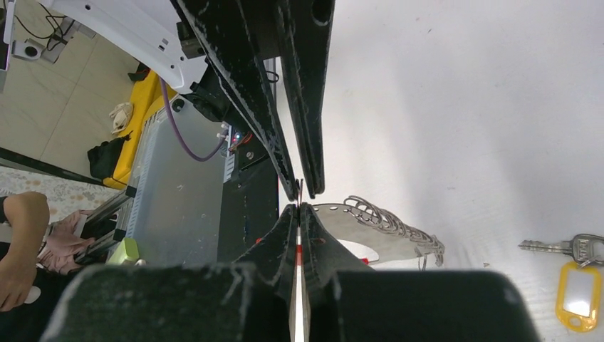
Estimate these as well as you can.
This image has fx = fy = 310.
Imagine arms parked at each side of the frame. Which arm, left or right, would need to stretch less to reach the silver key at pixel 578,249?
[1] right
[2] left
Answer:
[1]
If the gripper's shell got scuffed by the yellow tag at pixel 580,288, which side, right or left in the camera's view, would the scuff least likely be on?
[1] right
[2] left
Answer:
[2]
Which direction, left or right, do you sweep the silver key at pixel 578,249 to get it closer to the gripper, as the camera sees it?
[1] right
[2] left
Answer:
[2]
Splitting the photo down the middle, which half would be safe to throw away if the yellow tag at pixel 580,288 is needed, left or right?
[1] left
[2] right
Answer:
[1]
